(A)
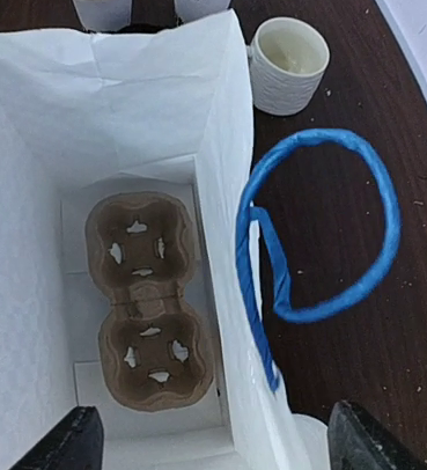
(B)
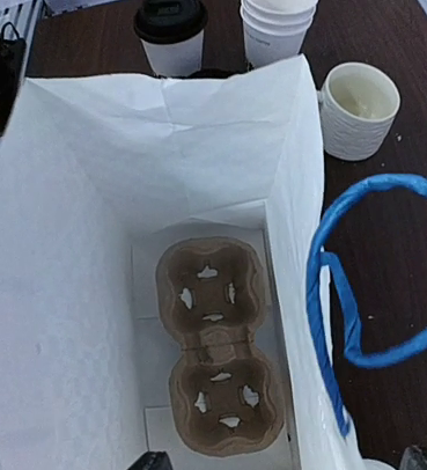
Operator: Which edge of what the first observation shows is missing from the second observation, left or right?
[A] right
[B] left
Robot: A
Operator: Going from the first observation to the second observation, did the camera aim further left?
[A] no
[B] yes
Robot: B
